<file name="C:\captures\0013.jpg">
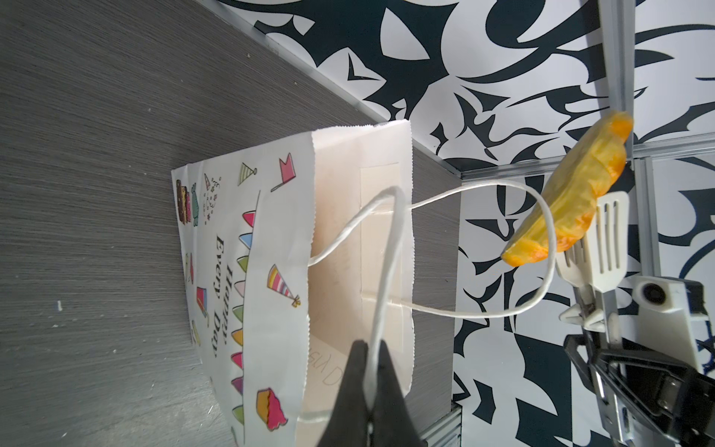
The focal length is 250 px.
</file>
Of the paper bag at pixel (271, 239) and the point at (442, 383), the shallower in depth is the paper bag at pixel (271, 239).
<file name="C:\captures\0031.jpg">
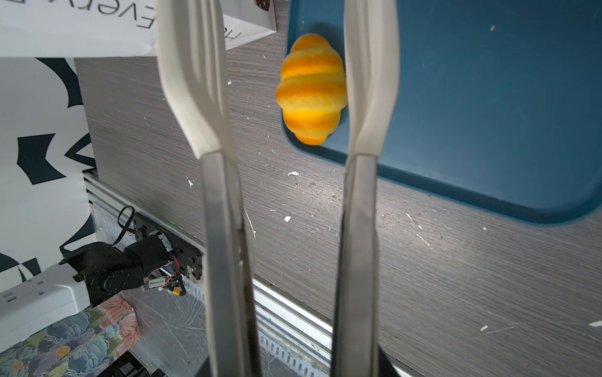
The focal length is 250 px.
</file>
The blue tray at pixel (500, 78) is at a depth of 0.187m.
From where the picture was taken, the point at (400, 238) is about 0.267m away.
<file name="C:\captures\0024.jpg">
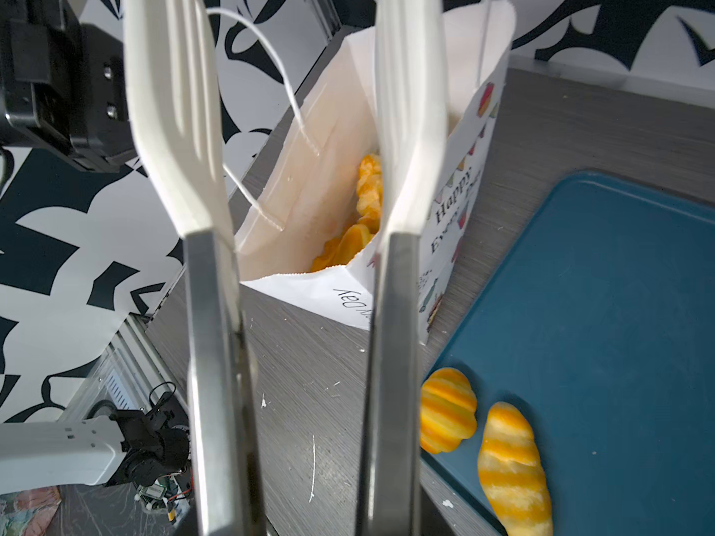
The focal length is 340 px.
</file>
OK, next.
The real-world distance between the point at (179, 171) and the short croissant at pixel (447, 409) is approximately 0.379m.
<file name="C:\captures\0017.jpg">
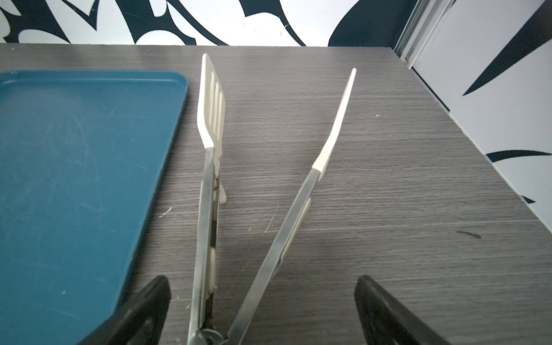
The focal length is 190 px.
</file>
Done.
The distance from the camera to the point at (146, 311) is 0.077m.
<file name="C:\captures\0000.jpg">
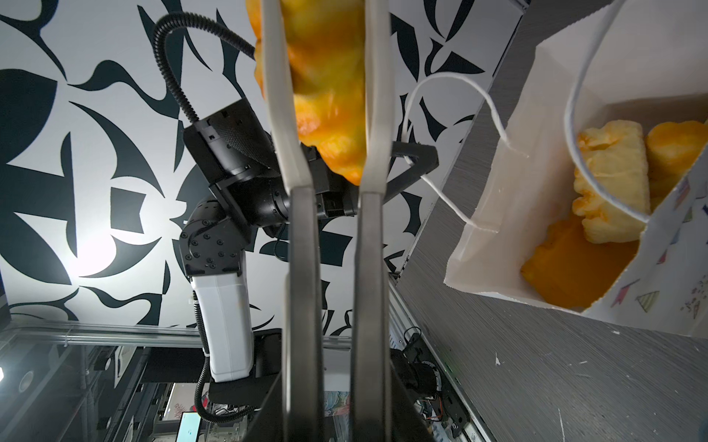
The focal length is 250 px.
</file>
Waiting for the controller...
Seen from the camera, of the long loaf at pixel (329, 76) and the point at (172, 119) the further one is the point at (172, 119).
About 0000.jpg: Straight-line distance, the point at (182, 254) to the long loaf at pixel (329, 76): 0.242m.
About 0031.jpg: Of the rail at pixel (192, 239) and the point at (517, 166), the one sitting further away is the rail at pixel (192, 239).
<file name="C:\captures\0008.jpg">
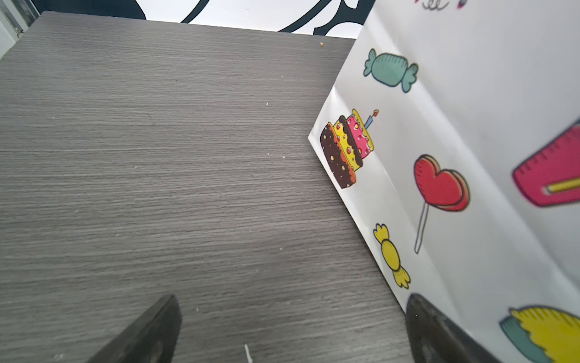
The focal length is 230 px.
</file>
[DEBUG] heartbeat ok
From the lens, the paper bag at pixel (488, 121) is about 0.085m away.
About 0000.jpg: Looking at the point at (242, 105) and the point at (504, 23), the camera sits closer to the point at (242, 105).
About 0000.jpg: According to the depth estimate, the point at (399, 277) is 0.749m from the camera.
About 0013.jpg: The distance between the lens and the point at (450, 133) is 0.686m.
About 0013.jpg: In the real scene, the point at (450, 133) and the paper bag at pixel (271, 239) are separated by 0.664m, point to point.
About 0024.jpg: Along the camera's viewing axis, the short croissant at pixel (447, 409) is 0.378m out.
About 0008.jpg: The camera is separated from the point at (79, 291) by 0.148m.
